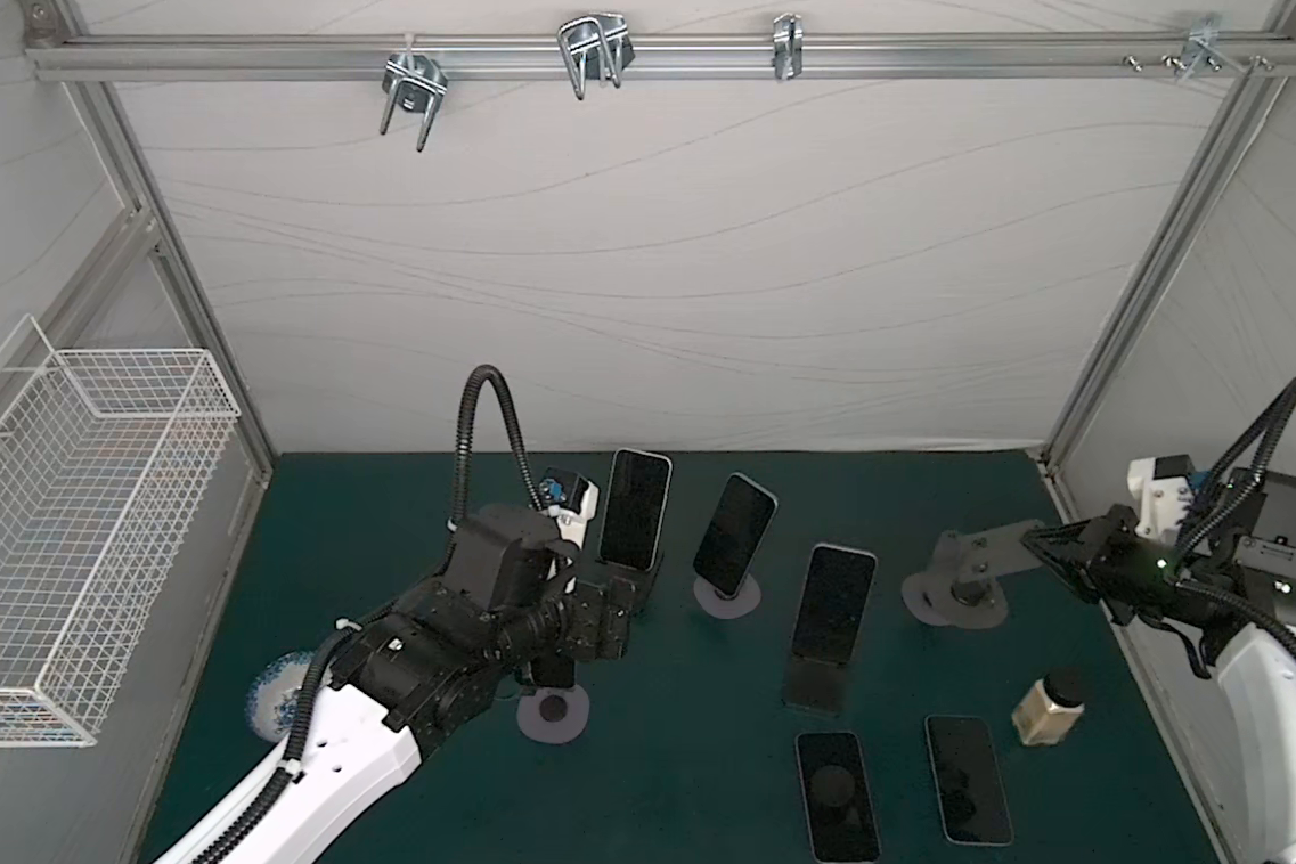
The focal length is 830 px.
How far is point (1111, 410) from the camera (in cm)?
118.0
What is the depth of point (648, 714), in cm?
97.3
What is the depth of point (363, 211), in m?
0.981
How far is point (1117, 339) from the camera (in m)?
1.098
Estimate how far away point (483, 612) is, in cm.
54.1
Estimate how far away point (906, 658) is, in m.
1.085
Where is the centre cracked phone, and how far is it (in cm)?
(830, 761), 93.9 cm
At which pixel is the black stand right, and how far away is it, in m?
(804, 689), 1.011 m
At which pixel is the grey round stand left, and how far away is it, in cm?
(551, 714), 97.8 cm
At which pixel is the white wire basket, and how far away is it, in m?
(9, 593), 0.695 m
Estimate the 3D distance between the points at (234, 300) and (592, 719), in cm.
69.0
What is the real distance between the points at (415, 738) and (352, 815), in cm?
5.6
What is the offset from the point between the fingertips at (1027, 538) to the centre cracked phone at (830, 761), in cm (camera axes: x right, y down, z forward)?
-15.6, 25.3, 14.0
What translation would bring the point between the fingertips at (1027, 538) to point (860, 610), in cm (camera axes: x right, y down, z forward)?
-12.4, 8.1, 13.4
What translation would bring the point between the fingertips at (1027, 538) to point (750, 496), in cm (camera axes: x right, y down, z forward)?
-24.0, -4.8, 17.6
